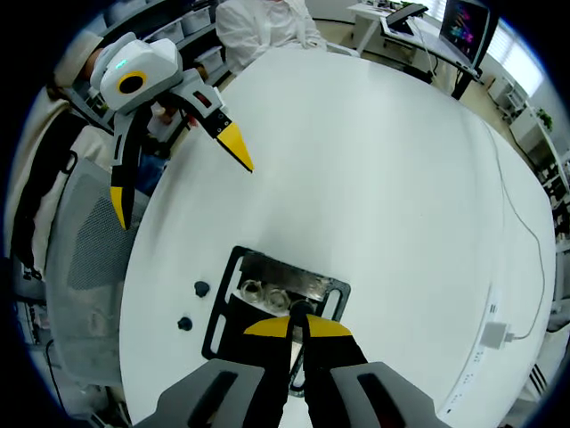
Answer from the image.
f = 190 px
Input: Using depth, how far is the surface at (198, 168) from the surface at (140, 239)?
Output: Around 14.8 centimetres, point to point.
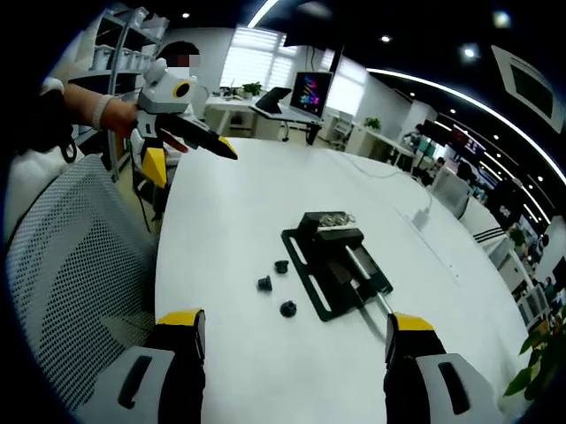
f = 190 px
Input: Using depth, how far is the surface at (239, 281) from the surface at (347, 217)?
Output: Around 18.1 centimetres, point to point.
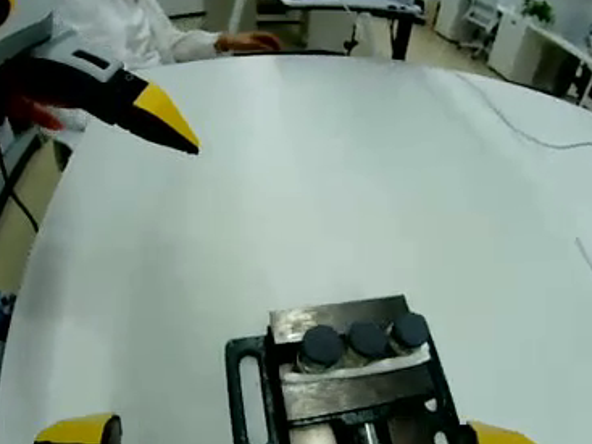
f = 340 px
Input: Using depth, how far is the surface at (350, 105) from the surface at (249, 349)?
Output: Around 34.7 centimetres, point to point.
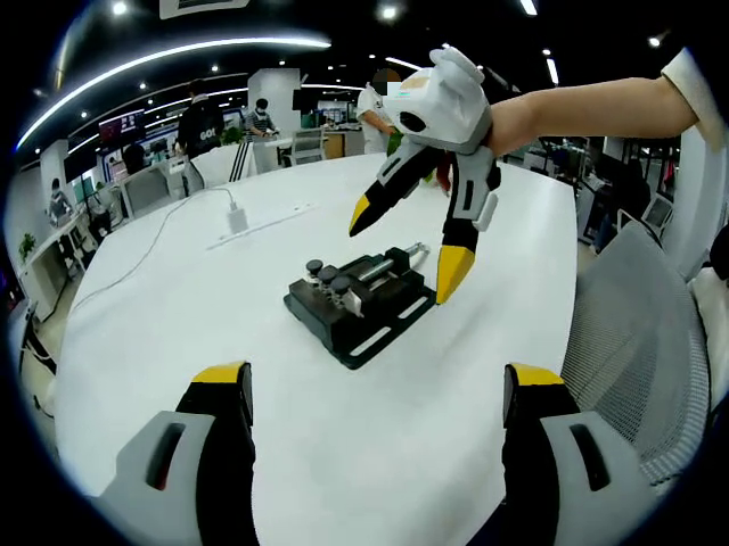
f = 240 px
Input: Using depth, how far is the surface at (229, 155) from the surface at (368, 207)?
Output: Around 108.4 centimetres, point to point.
